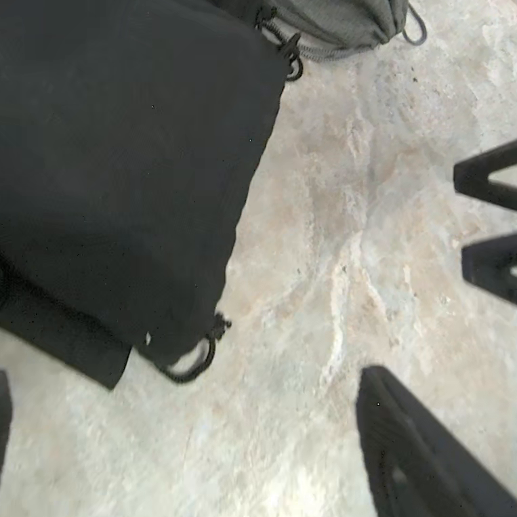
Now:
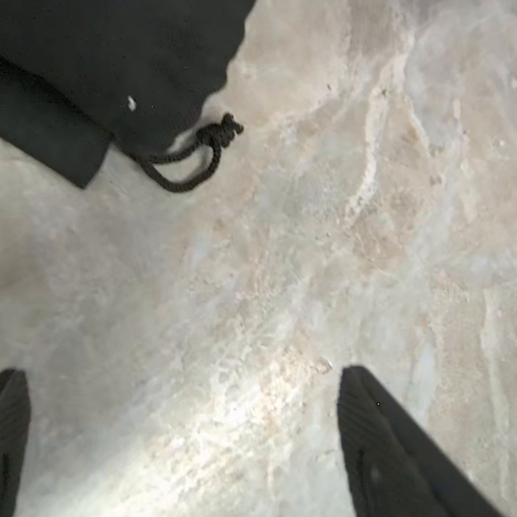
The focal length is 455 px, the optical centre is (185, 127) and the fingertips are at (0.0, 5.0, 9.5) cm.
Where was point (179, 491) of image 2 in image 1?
out of view
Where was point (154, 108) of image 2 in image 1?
[164, 335]
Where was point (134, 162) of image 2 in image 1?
[149, 361]
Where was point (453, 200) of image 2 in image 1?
[410, 358]
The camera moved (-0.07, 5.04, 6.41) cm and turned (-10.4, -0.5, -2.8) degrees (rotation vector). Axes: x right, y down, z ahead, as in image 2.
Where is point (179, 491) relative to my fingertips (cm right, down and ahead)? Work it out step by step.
Match in image 1: out of view, so can't triangulate
Depth ≈ 14.7 cm
Right of the camera ≈ -0.2 cm
Down from the camera ≈ 11.0 cm
From the fingertips = (right, down, depth) - fingertips = (-0.2, 11.0, 14.7) - (0.0, 5.0, 9.5) = (-0.2, 6.0, 5.2) cm
Would closing now pinch that exact spot? no
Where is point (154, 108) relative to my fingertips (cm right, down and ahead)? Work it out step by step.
Match in image 1: (164, 335)
Lens distortion: small, but non-square pixels can throw off triangulation
Depth ≈ 13.9 cm
Right of the camera = (x - centre x) × depth / focal length = (154 - 185) × 13.9 / 455 = -0.9 cm
Down from the camera = (y - centre y) × depth / focal length = (108 - 127) × 13.9 / 455 = -0.6 cm
From the fingertips = (right, down, depth) - fingertips = (-0.9, -0.6, 13.9) - (0.0, 5.0, 9.5) = (-0.9, -5.6, 4.4) cm
Would closing now pinch that exact spot? no
